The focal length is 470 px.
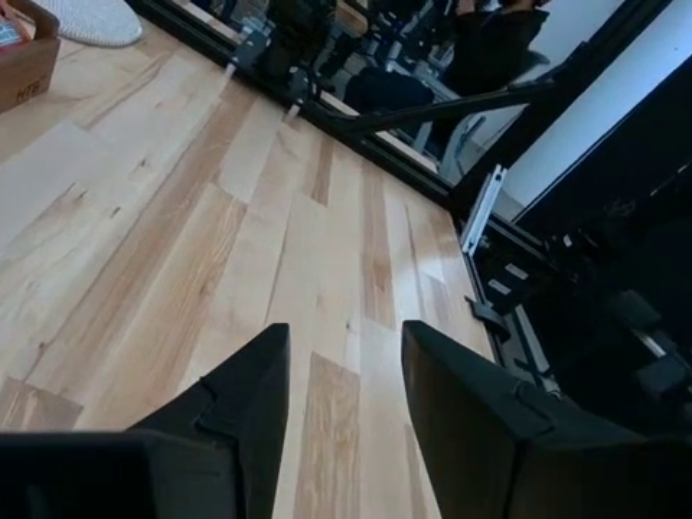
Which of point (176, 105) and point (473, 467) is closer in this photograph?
point (473, 467)

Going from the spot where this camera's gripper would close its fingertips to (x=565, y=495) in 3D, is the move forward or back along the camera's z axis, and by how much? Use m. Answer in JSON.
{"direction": "back", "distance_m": 0.057}

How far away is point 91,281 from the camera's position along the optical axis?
28.9 cm

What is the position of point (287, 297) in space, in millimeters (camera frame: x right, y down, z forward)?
(-51, 33, 397)

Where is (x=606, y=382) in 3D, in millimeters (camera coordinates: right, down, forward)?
(1162, 555, 2185)

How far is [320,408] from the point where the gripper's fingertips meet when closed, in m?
0.24

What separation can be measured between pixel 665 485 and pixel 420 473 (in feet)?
1.11

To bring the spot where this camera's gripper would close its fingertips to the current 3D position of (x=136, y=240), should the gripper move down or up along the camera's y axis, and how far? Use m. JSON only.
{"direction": "up", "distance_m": 0.035}

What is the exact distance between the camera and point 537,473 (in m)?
0.06

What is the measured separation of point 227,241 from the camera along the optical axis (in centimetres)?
39.9

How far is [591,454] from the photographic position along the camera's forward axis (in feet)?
0.16

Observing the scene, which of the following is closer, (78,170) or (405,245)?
(78,170)

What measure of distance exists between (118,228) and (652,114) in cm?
275.3

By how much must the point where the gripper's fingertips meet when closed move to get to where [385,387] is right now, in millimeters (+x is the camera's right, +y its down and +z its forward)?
(31, 86, 282)

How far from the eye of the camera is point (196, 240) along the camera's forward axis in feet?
1.24

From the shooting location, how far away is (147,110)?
1.533ft

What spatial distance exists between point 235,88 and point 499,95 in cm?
38.8

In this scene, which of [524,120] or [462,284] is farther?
[524,120]

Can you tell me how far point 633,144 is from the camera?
2.44m

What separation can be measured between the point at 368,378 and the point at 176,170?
0.837 ft

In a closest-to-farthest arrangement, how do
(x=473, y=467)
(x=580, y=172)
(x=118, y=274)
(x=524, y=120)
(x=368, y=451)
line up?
(x=473, y=467) → (x=118, y=274) → (x=368, y=451) → (x=524, y=120) → (x=580, y=172)

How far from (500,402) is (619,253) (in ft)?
2.95

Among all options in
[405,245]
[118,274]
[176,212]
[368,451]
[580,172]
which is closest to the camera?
[118,274]

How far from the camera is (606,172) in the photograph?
251.4 cm

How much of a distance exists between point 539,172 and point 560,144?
0.20m

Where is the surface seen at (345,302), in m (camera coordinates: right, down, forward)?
(-0.002, 0.040, 0.442)

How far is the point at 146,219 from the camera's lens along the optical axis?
1.174ft
